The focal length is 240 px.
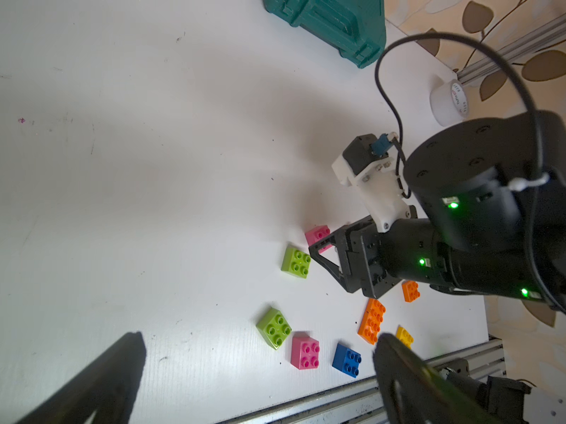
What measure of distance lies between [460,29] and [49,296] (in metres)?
0.95

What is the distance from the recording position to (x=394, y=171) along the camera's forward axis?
0.26 m

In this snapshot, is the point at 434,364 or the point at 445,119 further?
the point at 445,119

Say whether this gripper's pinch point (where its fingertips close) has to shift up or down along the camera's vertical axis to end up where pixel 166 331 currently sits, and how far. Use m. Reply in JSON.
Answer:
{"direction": "down", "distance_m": 0.070}

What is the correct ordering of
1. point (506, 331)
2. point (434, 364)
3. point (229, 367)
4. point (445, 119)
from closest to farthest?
point (229, 367) → point (434, 364) → point (445, 119) → point (506, 331)

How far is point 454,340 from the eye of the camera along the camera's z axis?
55.2 cm

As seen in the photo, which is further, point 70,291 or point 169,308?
point 169,308

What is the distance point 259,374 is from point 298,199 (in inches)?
8.90

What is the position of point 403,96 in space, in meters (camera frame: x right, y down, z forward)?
(0.271, -0.248, 0.573)

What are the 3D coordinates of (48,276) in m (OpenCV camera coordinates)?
(-0.213, 0.055, 0.191)

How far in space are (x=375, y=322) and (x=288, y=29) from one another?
0.48 metres

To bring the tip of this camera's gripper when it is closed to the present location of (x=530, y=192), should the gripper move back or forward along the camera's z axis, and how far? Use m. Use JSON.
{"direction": "forward", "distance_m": 0.057}

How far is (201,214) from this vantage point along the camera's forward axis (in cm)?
27.7

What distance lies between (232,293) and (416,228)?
8.25 inches

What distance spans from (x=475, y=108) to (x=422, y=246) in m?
0.78

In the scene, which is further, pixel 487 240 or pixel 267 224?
pixel 267 224

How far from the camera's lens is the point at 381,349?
0.09m

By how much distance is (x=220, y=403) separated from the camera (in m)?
0.26

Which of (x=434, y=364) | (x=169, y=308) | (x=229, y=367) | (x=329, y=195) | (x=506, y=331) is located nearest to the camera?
(x=169, y=308)

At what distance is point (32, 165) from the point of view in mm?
194

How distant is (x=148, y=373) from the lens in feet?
0.74

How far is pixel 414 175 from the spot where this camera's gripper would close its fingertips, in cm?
15.8

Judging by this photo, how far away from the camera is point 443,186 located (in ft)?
0.54

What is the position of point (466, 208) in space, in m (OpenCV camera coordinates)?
(0.117, -0.002, 0.167)

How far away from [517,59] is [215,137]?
2.882 ft

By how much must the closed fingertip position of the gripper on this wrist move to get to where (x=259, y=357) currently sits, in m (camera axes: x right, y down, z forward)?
(-0.021, 0.122, 0.202)

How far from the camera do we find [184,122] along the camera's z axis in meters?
0.28
